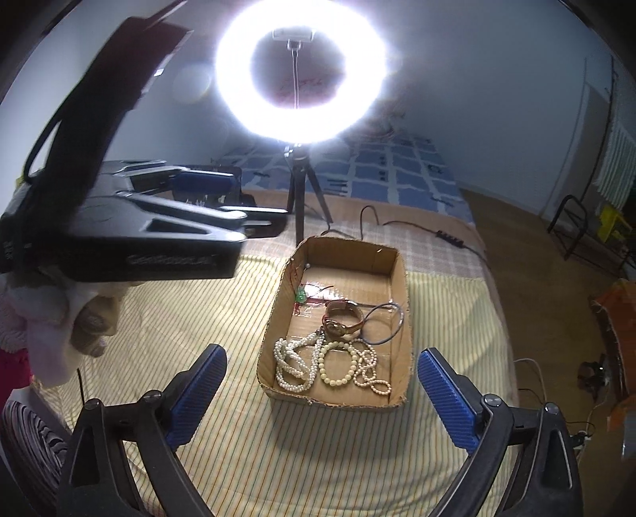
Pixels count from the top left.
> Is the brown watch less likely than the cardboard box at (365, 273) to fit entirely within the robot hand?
no
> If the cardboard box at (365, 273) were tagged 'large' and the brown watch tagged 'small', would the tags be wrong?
no
